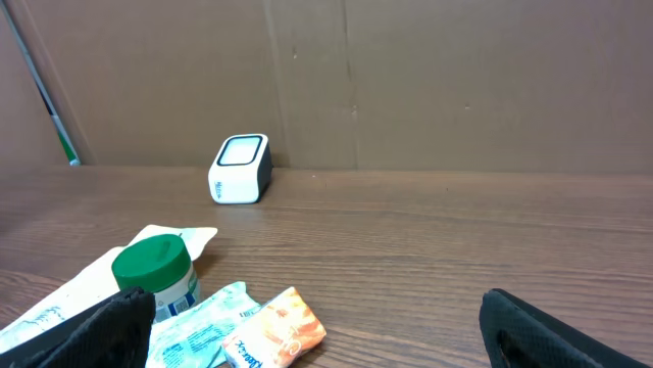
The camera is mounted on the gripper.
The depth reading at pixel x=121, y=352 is 0.080 m.
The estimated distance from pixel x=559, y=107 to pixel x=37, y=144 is 1.256 m.
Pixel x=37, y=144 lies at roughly 0.936 m from the camera.
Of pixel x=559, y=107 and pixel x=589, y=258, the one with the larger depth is pixel x=559, y=107.
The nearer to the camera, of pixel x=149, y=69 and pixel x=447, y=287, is pixel x=447, y=287.
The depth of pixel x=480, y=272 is 0.358 m.
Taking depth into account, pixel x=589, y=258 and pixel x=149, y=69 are 0.844 m apart.
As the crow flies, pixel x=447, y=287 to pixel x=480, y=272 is 0.045 m.
